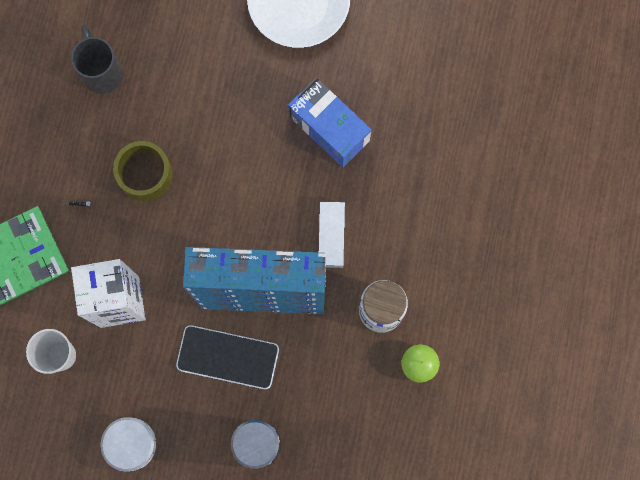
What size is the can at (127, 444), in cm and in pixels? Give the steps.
True span ≈ 8.6 cm
Endpoints: (101, 444), (155, 444)
Span in the image = 155 - 101 = 54 px
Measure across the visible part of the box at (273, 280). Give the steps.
True span ≈ 19.9 cm
Endpoints: (184, 277), (324, 283)
Span in the image = sqrt((324 - 184)^2 + (283 - 277)^2) = 140 px
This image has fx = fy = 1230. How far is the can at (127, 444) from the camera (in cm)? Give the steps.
Depth = focal length * true span / span in the image = 1230 * 8.6 / 54 = 195.9 cm
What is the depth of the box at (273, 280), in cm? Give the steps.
Depth = focal length * true span / span in the image = 1230 * 19.9 / 140 = 174.8 cm
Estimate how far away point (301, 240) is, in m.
2.036
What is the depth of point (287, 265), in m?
1.743
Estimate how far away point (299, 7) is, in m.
2.100
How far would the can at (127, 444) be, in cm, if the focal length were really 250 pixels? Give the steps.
Depth = focal length * true span / span in the image = 250 * 8.6 / 54 = 39.8 cm
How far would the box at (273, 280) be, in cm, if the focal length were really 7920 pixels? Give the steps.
Depth = focal length * true span / span in the image = 7920 * 19.9 / 140 = 1125.8 cm
